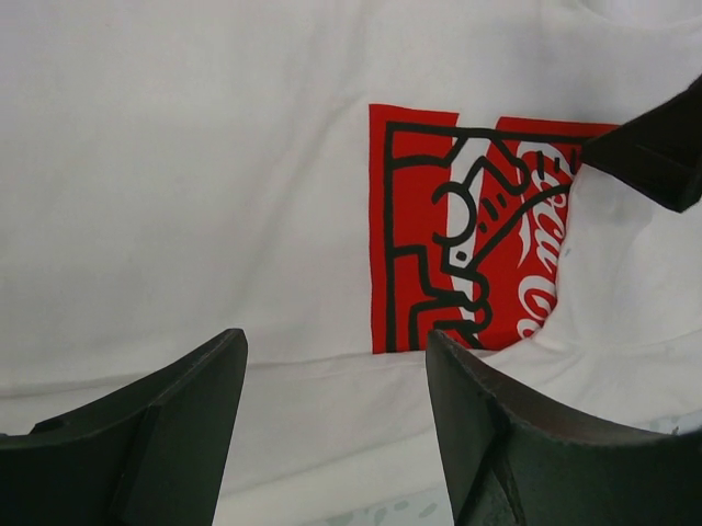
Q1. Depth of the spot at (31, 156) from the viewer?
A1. That's 202 millimetres.

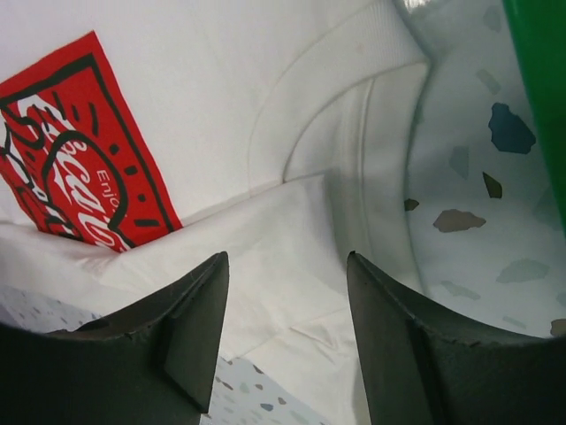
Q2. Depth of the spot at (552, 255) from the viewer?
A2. That's 143 millimetres.

